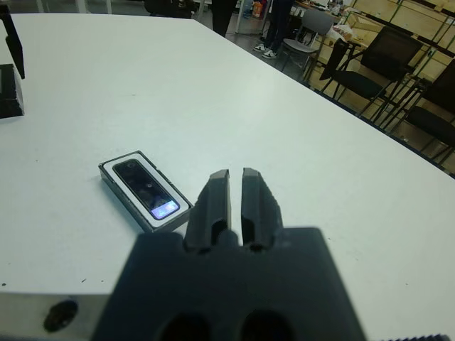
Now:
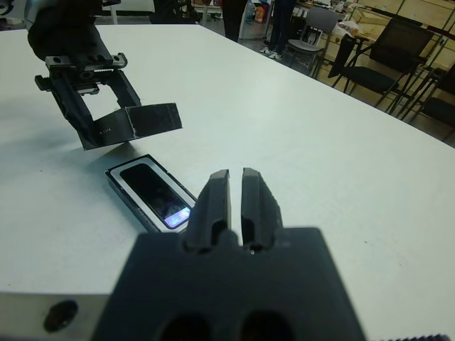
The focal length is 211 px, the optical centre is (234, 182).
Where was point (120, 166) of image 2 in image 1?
[113, 161]
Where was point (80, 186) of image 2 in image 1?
[73, 177]
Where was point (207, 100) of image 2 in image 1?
[197, 99]
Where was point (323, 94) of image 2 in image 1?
[311, 100]
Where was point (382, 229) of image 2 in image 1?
[346, 229]
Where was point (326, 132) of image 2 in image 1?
[307, 137]
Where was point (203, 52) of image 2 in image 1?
[197, 49]
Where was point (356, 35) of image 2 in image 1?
[349, 40]
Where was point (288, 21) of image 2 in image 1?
[285, 20]
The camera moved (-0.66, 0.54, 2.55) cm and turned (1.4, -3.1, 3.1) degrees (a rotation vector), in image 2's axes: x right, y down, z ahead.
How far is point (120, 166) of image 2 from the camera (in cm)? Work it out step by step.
Same point in image 1: (113, 161)
Lens distortion: small
Without the rotation = (113, 161) rotated by (-1.4, 3.1, -3.1) degrees = (127, 173)
Disparity in x = 127 − 120 = 7 px, too small to triangulate
Depth by eye ≈ 22.0 cm
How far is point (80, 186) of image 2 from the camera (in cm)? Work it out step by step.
Same point in image 1: (73, 177)
Lens distortion: small
Without the rotation = (73, 177) rotated by (-1.4, 3.1, -3.1) degrees = (90, 190)
Disparity in x = 90 − 80 = 10 px
Pixels from centre = 90 − 234 = -144 px
Depth = (focal length × move right − pixels from centre × move ahead) / disparity = (211 × (-0.66) − (-144) × 2.55) / 10 = (-139.26 − (-367.2)) / 10 = 227.94 / 10 = 22.8 cm
